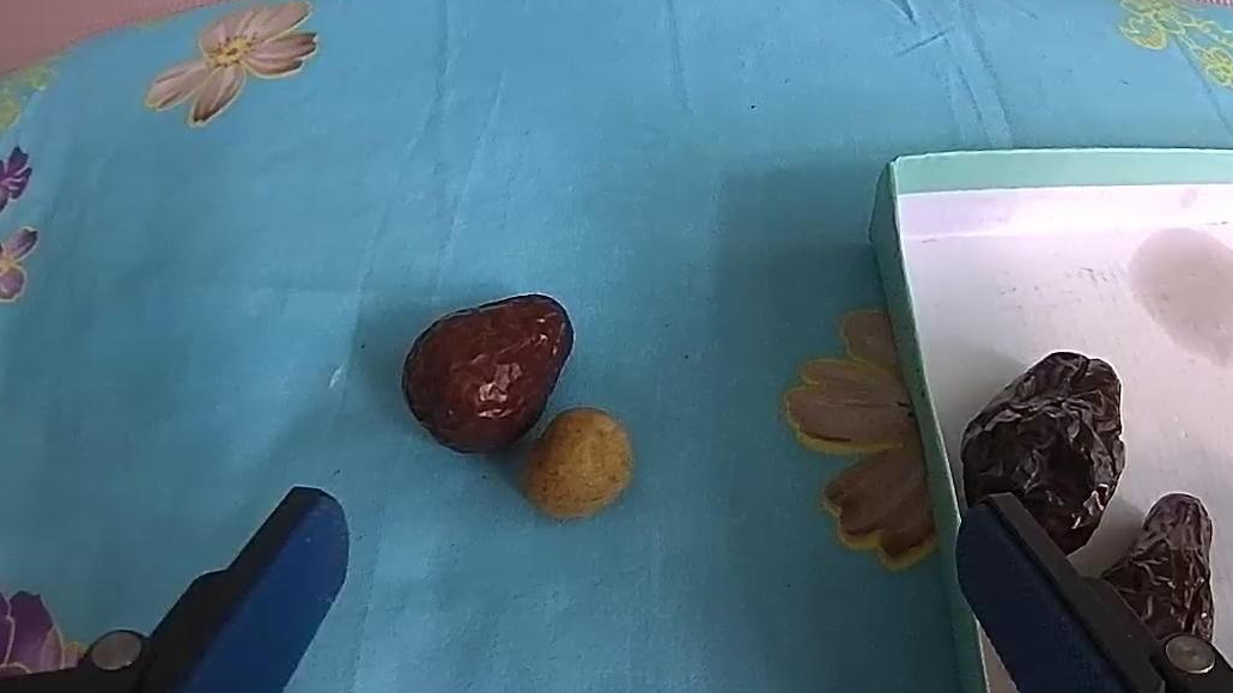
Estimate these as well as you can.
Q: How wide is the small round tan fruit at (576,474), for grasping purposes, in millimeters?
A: 26 millimeters
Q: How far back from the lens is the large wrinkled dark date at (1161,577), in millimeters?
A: 109 millimeters
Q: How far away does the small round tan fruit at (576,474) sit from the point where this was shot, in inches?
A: 5.9 inches
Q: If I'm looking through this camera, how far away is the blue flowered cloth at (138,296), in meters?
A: 0.203 meters
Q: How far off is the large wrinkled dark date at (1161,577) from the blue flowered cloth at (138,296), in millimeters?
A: 291 millimeters
